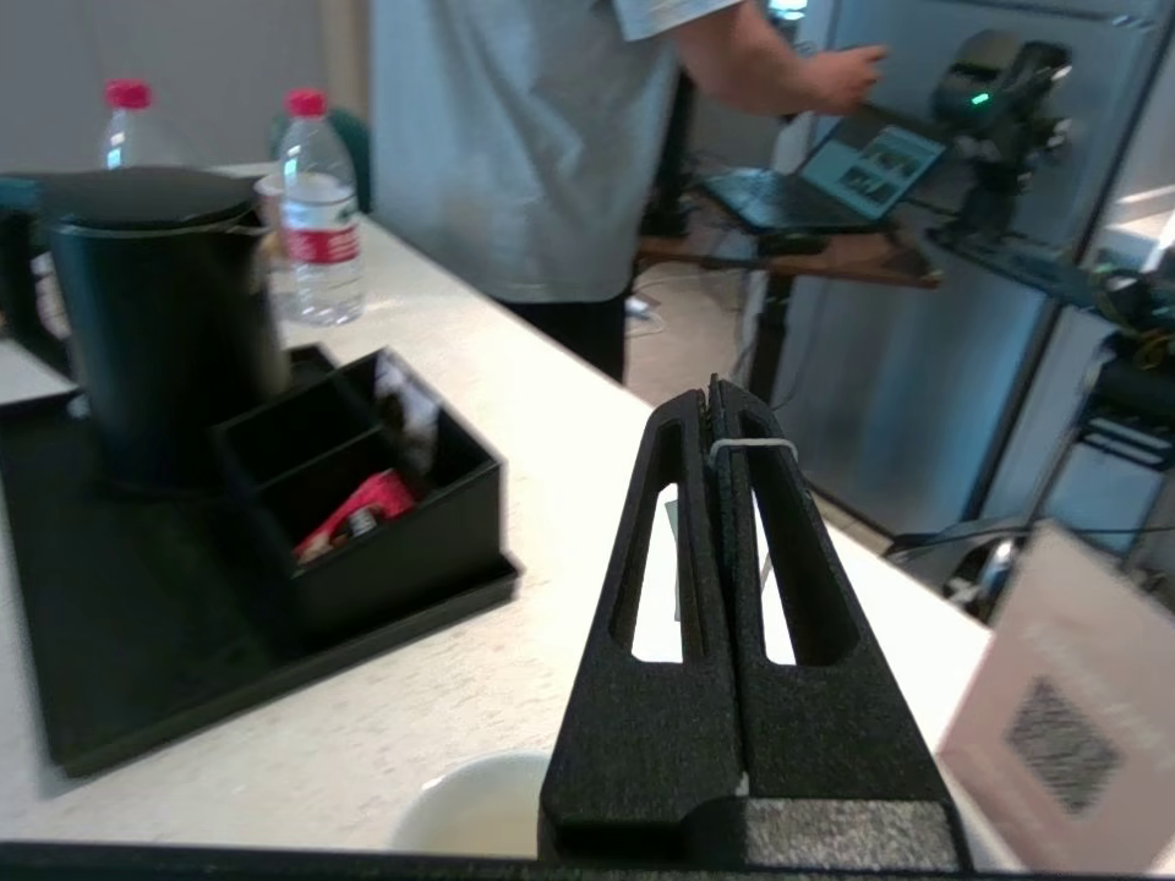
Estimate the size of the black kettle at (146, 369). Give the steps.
True span ~ 21.1 cm
Edges: (114, 170), (167, 491)
Apparent span = sqrt((167 - 114)**2 + (491 - 170)**2) = 325 px
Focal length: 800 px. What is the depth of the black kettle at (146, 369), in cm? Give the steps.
Distance = focal length * true span / apparent span = 800 * 21.1 / 325 = 51.9 cm
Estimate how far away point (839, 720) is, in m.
0.07
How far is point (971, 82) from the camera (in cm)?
102.2
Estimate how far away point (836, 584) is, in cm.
9.0
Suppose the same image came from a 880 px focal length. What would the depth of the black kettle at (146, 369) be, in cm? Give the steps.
Distance = focal length * true span / apparent span = 880 * 21.1 / 325 = 57.1 cm
